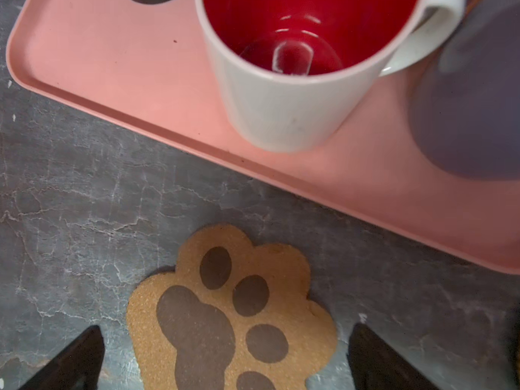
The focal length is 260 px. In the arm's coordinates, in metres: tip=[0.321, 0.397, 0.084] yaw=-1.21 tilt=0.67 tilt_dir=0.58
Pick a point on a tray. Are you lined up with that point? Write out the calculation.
Tray: pixel (112, 55)
Going straight down, the gripper lands at: (238, 303)
Error right in the image ≈ -0.094 m
Error up in the image ≈ 0.168 m
Image right, in the arm's axes = (cos(yaw), sin(yaw)) = (cos(-1.21), sin(-1.21)) = (0.353, -0.936)
Image up, in the arm's axes = (-sin(yaw), cos(yaw)) = (0.936, 0.353)
Move = error right × image right + error up × image up = -0.094 × (0.353, -0.936) + 0.168 × (0.936, 0.353) = (0.124, 0.147) m
Target = tip + move = (0.321, 0.397) + (0.124, 0.147) = (0.445, 0.544) m
Length of the move = √(0.124² + 0.147²) = 0.192 m
Lined up (within 0.02 m)? 0.192 ≥ 0.02, so no
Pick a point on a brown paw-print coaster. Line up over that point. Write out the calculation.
Brown paw-print coaster: pixel (233, 337)
Going straight down, the gripper lands at: (238, 303)
Error right in the image ≈ -0.003 m
Error up in the image ≈ -0.020 m
Image right, in the arm's axes = (cos(yaw), sin(yaw)) = (cos(-1.21), sin(-1.21)) = (0.353, -0.936)
Image up, in the arm's axes = (-sin(yaw), cos(yaw)) = (0.936, 0.353)
Move = error right × image right + error up × image up = -0.003 × (0.353, -0.936) + (-0.020) × (0.936, 0.353) = (-0.020, -0.004) m
Target = tip + move = (0.321, 0.397) + (-0.020, -0.004) = (0.301, 0.393) m
Length of the move = √((-0.020)² + (-0.004)²) = 0.02040 m
Already lined up (within 0.02 m)? 0.02040 ≥ 0.02, so no
